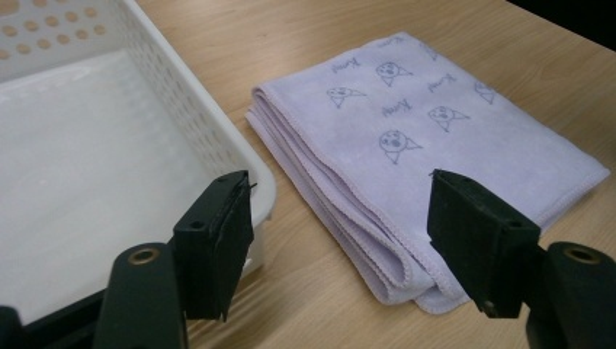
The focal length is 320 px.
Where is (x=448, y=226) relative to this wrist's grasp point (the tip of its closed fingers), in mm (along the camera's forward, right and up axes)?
(-25, 30, -7)

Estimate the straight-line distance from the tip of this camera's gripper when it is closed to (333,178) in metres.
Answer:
0.09

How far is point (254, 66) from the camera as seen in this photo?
302mm

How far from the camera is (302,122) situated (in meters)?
0.22

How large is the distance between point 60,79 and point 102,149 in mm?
101

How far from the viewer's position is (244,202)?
3.53 inches

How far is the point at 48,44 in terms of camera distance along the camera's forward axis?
10.63 inches

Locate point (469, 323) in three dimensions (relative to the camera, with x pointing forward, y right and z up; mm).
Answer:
(175, 90, -83)

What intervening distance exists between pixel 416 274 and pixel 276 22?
30.4 cm

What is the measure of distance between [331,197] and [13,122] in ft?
0.84

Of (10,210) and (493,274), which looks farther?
(10,210)

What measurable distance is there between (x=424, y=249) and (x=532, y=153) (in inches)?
4.56

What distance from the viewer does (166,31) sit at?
329mm

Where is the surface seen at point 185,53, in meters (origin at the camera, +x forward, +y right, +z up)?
(0.309, -0.121, 0.120)

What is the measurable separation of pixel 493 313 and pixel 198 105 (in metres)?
0.15

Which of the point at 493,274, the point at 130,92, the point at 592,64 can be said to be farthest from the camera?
the point at 592,64

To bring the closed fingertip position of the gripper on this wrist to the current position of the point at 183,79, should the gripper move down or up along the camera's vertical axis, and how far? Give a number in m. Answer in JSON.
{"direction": "up", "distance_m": 0.057}

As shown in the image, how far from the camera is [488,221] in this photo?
0.07 m

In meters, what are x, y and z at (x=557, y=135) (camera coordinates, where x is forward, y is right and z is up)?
(0.225, 0.179, 0.028)

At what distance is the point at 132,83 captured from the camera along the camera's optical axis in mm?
275

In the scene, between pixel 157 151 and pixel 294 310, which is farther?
pixel 157 151

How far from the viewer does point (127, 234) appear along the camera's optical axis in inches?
7.67

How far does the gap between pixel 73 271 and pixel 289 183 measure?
0.14 meters

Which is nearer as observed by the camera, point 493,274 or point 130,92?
point 493,274

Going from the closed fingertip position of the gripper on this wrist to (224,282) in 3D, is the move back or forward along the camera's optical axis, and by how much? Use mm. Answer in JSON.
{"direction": "back", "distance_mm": 40}

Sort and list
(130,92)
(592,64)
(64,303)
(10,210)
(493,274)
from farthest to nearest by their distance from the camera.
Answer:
(592,64), (130,92), (10,210), (64,303), (493,274)

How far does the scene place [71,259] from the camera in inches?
7.27
